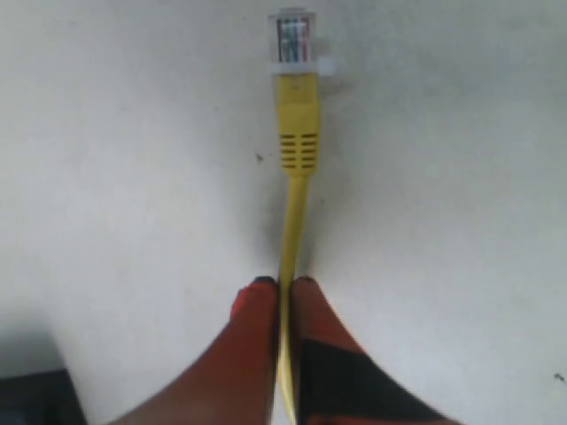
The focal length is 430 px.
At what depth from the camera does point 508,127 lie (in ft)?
0.384

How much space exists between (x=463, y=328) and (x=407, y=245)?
29mm

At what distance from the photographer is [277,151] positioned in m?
0.127

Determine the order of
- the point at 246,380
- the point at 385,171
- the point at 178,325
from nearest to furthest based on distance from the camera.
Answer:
the point at 246,380 < the point at 385,171 < the point at 178,325

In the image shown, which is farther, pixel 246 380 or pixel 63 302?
pixel 63 302

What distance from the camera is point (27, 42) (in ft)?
0.433

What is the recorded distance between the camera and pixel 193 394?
0.212 feet

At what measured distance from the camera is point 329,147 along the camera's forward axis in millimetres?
127

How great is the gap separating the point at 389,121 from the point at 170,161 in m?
0.065

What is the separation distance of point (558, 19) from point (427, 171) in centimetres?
4.9

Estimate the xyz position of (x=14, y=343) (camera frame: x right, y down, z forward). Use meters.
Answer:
(-0.095, 0.053, 0.156)

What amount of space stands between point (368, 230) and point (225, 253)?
0.045 metres

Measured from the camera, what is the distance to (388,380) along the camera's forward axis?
0.072m

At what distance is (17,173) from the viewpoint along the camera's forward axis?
142 mm

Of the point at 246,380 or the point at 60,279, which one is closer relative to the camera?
the point at 246,380

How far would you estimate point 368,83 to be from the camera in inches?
4.81

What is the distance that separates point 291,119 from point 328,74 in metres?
0.028

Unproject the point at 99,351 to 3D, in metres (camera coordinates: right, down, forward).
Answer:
(-0.063, 0.055, 0.153)

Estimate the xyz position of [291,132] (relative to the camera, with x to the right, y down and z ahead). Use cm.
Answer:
(0.2, -1.5, 10.5)

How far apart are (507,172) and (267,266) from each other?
73 mm

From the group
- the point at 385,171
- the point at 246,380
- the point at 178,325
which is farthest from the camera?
the point at 178,325

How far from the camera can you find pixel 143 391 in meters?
0.153

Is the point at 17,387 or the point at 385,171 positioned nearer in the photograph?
the point at 385,171
